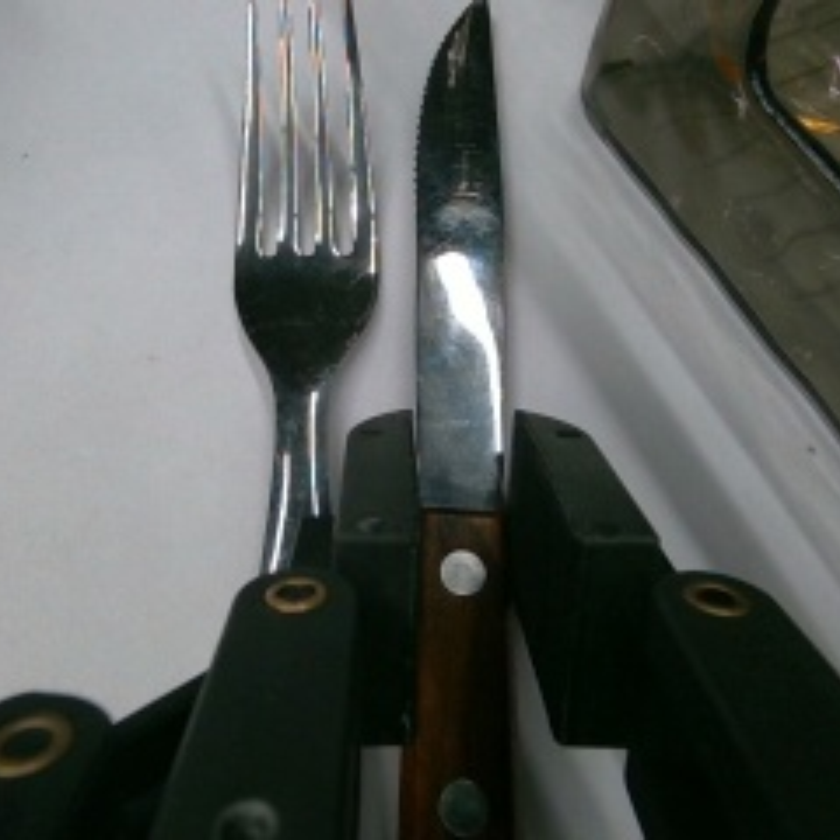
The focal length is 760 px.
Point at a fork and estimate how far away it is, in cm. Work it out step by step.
Pixel: (306, 250)
Edges: (236, 287), (376, 287)
Size in the image = 376 − 236 = 140 px
Real size ≈ 2.3 cm
Distance = focal length × real size ÷ size in the image = 760 × 2.3 ÷ 140 = 12.5 cm
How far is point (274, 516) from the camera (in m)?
0.11
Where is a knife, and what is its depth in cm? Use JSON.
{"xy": [453, 761], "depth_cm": 7.7}
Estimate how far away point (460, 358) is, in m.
0.10
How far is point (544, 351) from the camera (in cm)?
12.0
